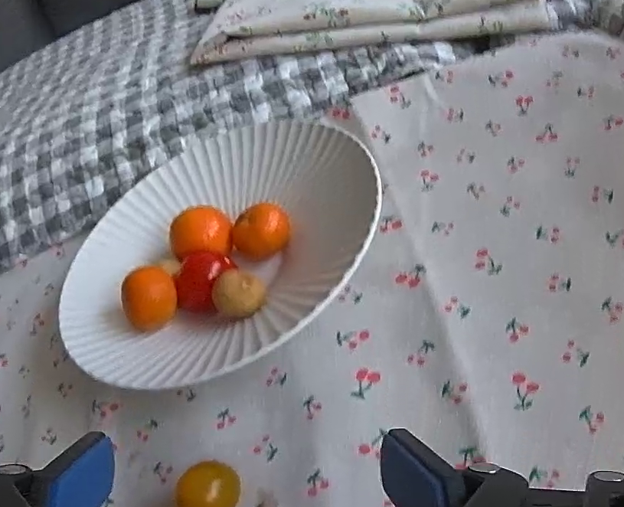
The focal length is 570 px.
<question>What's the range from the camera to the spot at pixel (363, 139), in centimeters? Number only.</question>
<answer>39.4</answer>
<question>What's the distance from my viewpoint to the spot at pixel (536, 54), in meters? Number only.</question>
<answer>0.376</answer>
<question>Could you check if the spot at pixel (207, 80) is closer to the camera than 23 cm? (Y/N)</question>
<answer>N</answer>
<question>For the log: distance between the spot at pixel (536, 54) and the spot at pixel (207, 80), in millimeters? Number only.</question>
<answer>266</answer>
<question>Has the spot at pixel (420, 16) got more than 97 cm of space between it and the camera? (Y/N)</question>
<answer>N</answer>
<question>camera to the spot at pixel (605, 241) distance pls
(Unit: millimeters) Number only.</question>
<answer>271</answer>
